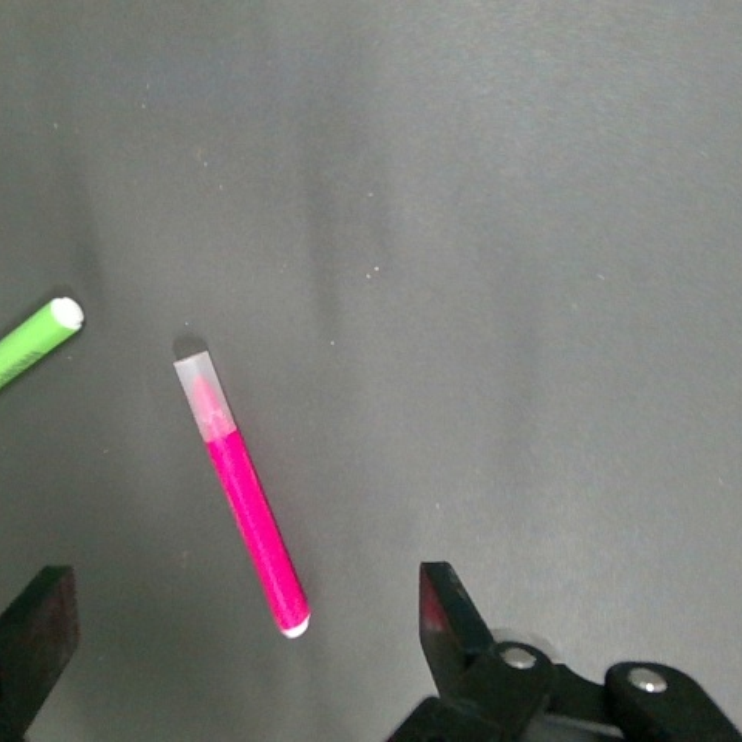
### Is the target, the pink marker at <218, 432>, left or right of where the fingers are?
left

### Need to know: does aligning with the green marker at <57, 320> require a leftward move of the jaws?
yes

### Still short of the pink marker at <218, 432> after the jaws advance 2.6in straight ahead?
yes

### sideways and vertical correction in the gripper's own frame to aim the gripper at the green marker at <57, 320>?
left: 3.3in / up: 3.1in

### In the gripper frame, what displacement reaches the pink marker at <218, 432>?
left: 0.7in / up: 1.2in / forward: 3.6in

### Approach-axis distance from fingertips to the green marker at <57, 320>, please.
approximately 3.5in

